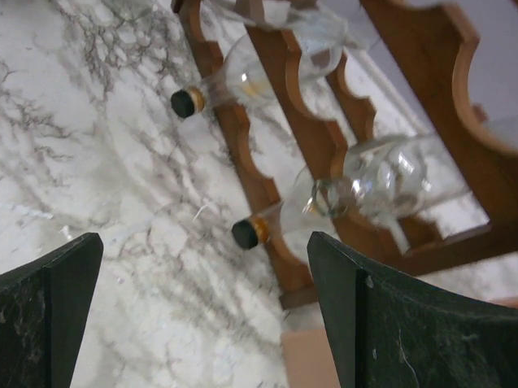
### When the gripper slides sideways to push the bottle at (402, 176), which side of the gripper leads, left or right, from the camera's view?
right

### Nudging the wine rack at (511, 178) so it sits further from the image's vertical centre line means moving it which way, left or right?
right

